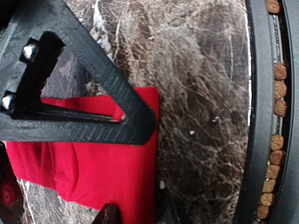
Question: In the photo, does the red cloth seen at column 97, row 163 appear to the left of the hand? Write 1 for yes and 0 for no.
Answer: 1

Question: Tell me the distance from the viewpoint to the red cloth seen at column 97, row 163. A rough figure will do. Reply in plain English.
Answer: The camera is separated from the red cloth seen at column 97, row 163 by 5 inches.

